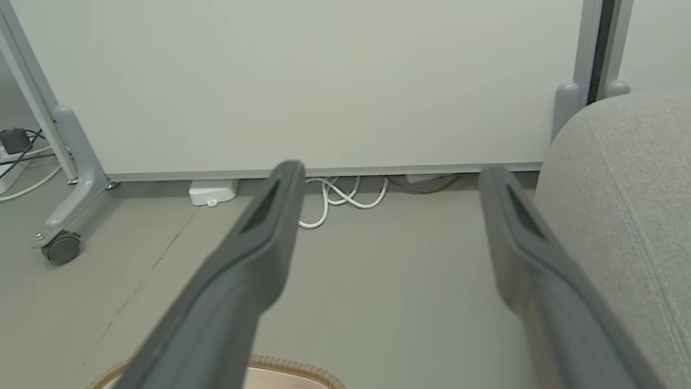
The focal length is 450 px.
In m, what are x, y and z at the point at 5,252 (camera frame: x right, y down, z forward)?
(-0.686, 0.116, 0.969)

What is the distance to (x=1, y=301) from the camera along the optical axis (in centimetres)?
85.6

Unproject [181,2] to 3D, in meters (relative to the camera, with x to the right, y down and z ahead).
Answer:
(-0.271, -0.318, 0.737)

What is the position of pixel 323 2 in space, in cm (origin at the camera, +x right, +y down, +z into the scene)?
(-3.7, -30.8, 69.5)

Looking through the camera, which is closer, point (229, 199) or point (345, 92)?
point (345, 92)

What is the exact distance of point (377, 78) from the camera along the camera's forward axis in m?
0.763

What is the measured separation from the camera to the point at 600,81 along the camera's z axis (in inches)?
27.85

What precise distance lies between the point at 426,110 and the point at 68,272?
724mm

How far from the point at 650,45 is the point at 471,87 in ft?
0.967

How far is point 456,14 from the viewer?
26.34 inches

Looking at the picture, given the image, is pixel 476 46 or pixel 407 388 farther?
pixel 476 46

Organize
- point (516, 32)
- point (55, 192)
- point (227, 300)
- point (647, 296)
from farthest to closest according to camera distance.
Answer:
point (55, 192) → point (516, 32) → point (647, 296) → point (227, 300)

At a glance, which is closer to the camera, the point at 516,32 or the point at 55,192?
the point at 516,32

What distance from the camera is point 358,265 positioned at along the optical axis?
2.591 feet

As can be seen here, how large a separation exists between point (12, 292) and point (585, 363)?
3.406 ft

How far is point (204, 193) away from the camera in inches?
38.87

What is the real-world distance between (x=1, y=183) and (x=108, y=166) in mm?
413

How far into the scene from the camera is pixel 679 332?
0.243 m

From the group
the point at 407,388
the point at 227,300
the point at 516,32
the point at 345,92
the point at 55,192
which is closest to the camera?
the point at 227,300

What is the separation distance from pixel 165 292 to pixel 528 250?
0.814m

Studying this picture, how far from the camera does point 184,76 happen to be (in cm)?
82.3

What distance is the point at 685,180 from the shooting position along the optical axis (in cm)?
31.2

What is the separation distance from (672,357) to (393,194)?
2.297 feet
